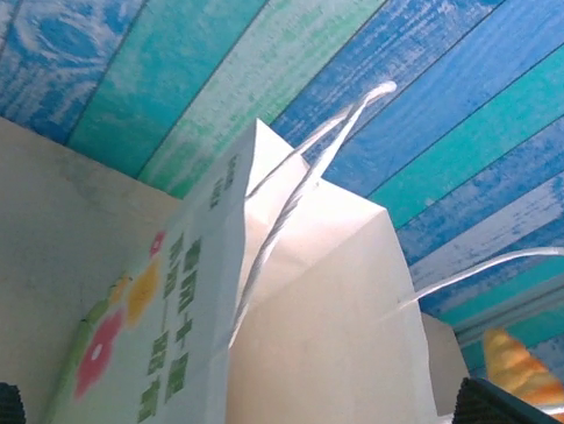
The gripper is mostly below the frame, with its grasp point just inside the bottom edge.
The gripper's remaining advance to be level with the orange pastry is 252 mm.
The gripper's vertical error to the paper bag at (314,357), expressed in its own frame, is 108 mm down.
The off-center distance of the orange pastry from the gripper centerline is 259 mm to the right.
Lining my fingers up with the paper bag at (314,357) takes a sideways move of 46 mm to the right.
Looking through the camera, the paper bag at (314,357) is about 270 mm away.
